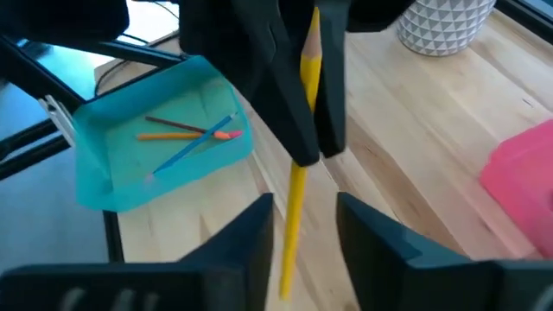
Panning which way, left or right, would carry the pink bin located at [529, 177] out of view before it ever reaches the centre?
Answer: left
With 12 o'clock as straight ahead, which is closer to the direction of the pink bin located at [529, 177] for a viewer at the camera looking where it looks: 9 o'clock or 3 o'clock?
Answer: 3 o'clock
